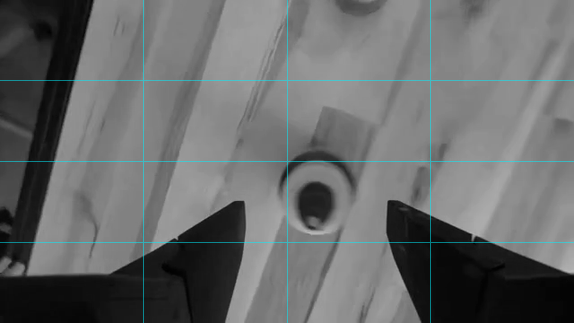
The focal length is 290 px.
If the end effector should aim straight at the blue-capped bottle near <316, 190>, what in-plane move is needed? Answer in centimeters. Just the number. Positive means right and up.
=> [-0.2, +0.8]
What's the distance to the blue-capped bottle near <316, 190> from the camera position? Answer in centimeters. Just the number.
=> 10.7
